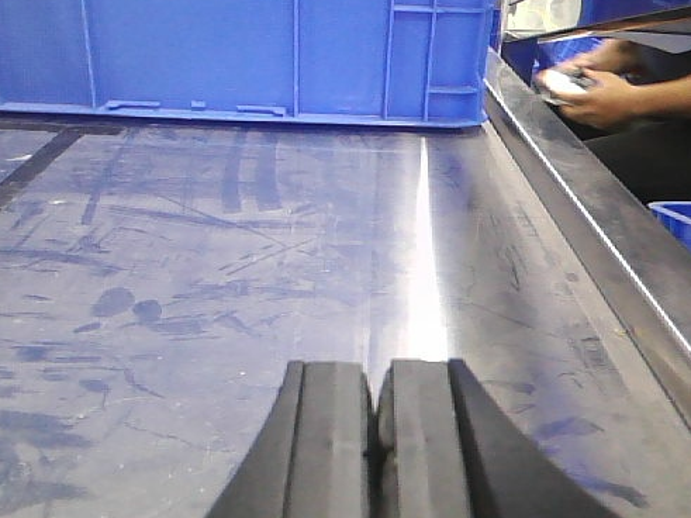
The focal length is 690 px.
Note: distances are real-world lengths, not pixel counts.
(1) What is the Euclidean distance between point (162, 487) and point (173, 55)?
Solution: ~34.4 cm
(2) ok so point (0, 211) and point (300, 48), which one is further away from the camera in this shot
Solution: point (300, 48)
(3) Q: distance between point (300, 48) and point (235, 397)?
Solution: ~30.3 cm
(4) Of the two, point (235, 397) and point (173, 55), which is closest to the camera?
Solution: point (235, 397)
